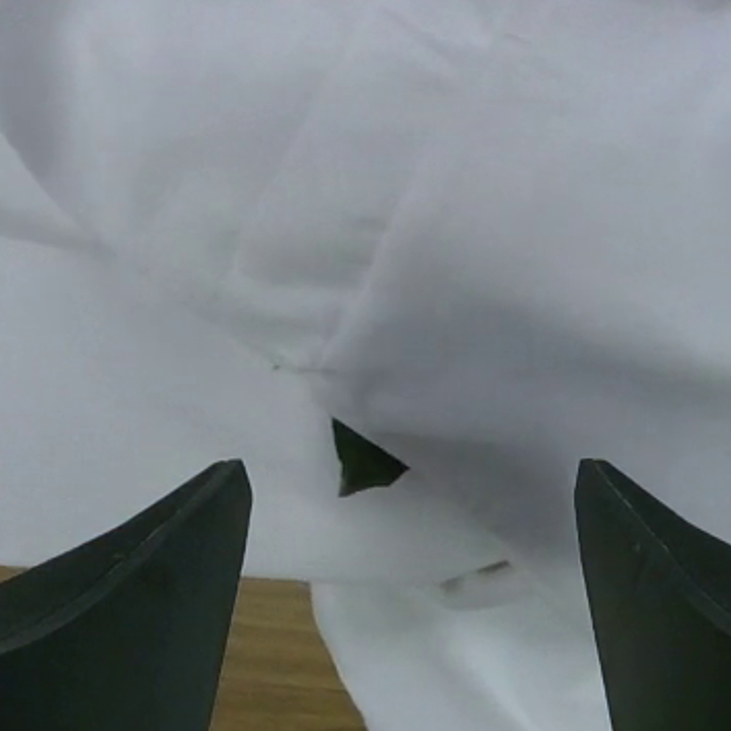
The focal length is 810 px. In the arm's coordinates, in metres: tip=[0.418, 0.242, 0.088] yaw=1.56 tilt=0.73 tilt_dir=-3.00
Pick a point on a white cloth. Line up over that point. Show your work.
White cloth: at (172, 170)
Going straight down, the gripper lands at: (428, 446)
Gap right in the image ≈ -0.048 m
Gap up in the image ≈ 0.057 m
Image right, in the arm's axes = (cos(yaw), sin(yaw)) = (cos(1.56), sin(1.56)) = (0.011, 1.000)
Image up, in the arm's axes = (-sin(yaw), cos(yaw)) = (-1.000, 0.011)
Move = gap right × image right + gap up × image up = -0.048 × (0.011, 1.000) + 0.057 × (-1.000, 0.011) = (-0.058, -0.047) m
Goal = tip + move = (0.418, 0.242) + (-0.058, -0.047) = (0.360, 0.195) m
Distance to move = √((-0.058)² + (-0.047)²) = 0.075 m
Lined up to begin with (within 0.02 m)? 0.075 ≥ 0.02, so no
